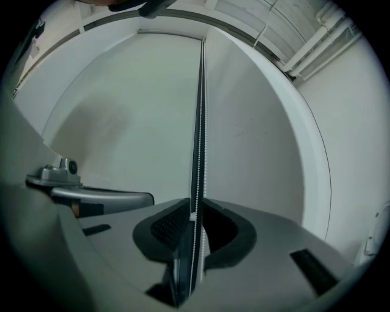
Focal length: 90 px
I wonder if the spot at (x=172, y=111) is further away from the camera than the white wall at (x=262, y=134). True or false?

True.

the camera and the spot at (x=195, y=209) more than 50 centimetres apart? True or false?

False.

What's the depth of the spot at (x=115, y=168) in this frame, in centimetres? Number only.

19

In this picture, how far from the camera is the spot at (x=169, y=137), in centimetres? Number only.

25

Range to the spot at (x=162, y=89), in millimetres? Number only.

283

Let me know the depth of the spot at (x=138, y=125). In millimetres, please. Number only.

230

